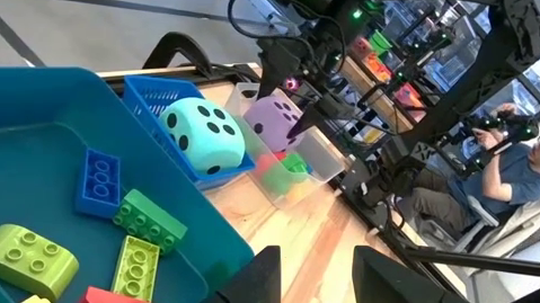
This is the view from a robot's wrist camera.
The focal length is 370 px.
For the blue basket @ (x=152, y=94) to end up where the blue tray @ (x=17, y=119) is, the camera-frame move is 7.9 cm left, 5.7 cm down and 11.8 cm back.
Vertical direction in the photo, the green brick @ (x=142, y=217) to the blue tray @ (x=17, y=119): up.
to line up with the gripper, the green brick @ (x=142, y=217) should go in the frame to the right.
